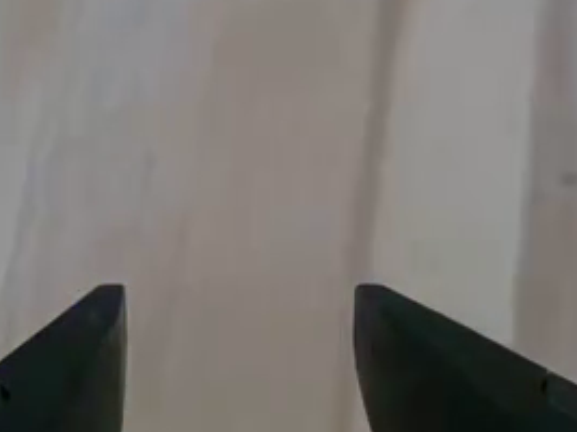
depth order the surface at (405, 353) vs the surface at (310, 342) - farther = the surface at (310, 342)
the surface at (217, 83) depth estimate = 21 centimeters
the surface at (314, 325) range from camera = 21 centimeters
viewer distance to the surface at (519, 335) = 21 centimeters
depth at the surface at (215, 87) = 21 centimeters
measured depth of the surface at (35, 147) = 20 centimeters
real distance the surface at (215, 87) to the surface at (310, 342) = 8 centimeters
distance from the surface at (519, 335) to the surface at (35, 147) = 15 centimeters
